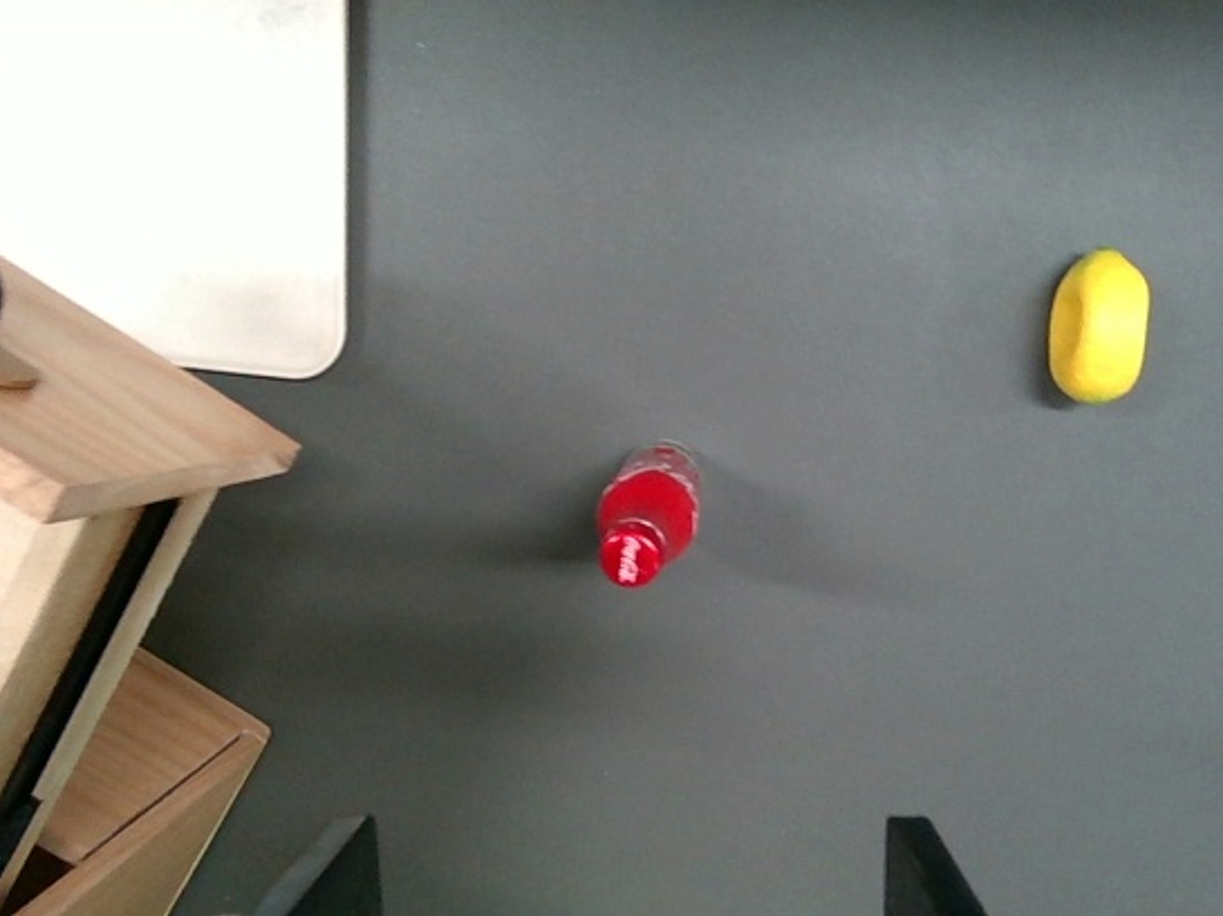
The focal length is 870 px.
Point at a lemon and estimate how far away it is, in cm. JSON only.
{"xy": [1100, 325], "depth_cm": 47.6}
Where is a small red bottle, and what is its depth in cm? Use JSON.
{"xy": [646, 516], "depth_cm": 41.3}
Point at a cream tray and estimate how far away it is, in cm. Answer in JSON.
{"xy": [164, 178], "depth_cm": 53.4}
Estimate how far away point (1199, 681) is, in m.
0.578
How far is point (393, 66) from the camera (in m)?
0.511
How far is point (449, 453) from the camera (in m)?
0.570
